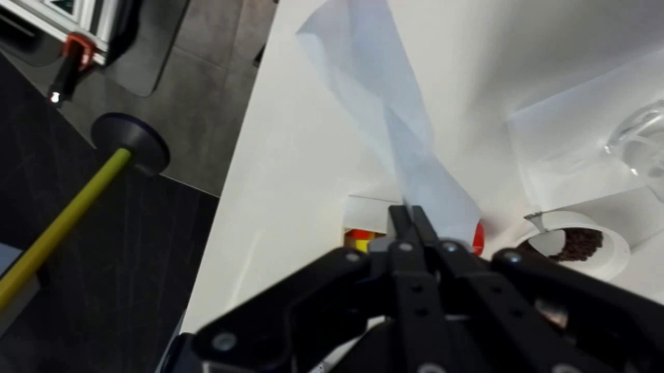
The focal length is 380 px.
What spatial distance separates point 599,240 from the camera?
0.548m

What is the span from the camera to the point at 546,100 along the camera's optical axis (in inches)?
17.00

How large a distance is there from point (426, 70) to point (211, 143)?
5.018 feet

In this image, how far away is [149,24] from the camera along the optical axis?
19.03 inches

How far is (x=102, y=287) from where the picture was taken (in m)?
3.146

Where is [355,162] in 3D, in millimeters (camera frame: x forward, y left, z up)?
(542, -28, 36)

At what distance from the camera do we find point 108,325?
12.059 ft

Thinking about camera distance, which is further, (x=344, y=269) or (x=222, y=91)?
(x=222, y=91)

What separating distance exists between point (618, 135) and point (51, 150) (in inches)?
95.17

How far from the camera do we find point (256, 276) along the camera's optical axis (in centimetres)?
80.3

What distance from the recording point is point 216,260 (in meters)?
0.785

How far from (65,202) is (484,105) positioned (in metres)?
2.629

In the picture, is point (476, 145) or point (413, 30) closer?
point (413, 30)

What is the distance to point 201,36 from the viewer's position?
1424mm

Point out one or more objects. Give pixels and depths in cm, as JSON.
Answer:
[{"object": "spoon", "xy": [547, 242], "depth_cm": 57.3}]

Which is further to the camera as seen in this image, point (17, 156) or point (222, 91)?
point (17, 156)

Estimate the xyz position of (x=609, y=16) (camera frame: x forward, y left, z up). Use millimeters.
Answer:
(364, -262, 164)

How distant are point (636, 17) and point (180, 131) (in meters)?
1.739
